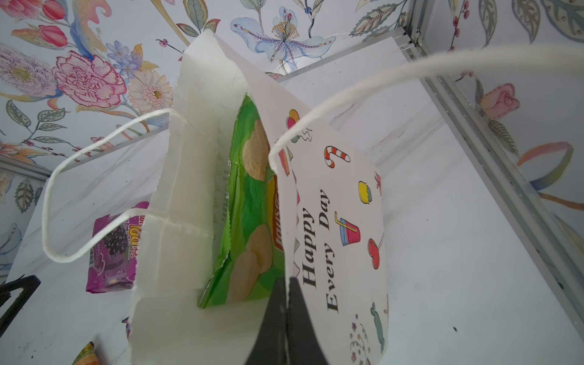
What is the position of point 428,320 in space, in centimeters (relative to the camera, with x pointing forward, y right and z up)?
(26.2, 18.4, -17.4)

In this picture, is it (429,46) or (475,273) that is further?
(429,46)

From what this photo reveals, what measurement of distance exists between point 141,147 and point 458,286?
2.415ft

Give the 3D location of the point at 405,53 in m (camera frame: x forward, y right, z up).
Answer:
(0.433, 0.256, 0.242)

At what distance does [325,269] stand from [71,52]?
0.628 metres

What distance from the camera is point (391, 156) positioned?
13.91 inches

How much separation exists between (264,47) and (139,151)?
0.433 meters

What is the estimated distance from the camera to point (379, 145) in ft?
1.207

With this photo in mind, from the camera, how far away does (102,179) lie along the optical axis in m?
0.578

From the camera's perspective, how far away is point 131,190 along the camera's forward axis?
525 millimetres

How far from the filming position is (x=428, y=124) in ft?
1.165

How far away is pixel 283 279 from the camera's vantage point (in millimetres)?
92

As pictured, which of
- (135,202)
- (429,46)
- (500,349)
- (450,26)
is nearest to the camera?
(500,349)

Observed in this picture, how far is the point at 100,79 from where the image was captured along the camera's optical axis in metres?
0.478

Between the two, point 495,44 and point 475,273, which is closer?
point 475,273

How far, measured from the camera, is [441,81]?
414 millimetres

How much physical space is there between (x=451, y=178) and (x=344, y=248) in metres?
0.255
